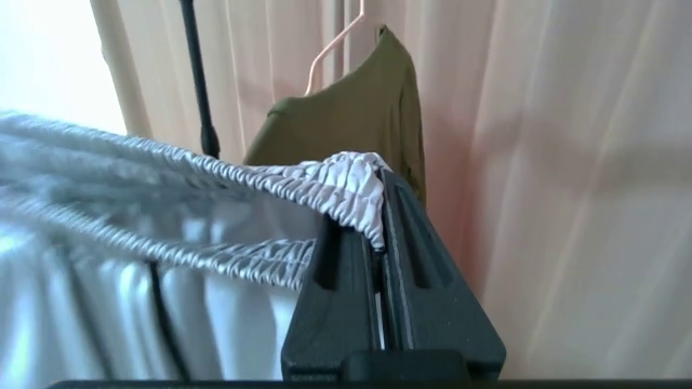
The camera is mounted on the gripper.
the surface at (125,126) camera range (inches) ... 49
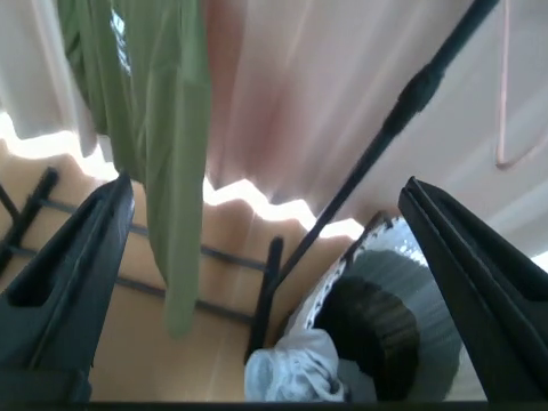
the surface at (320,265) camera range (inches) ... 44
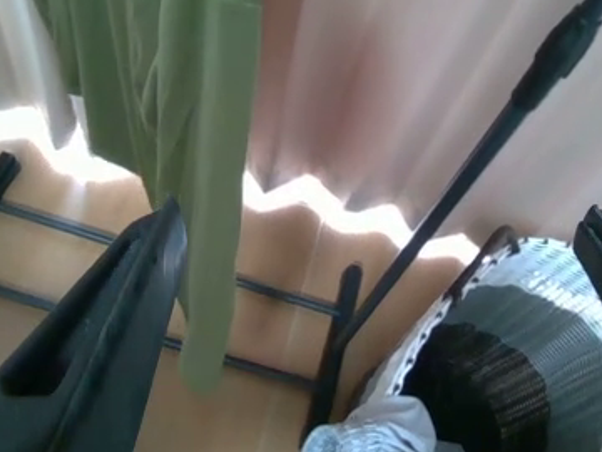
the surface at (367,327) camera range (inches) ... 42
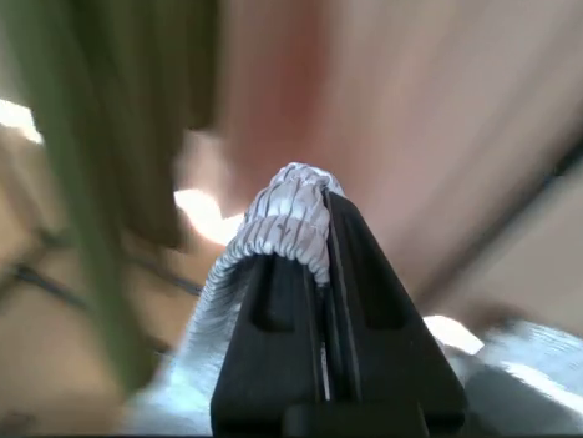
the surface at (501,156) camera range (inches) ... 25
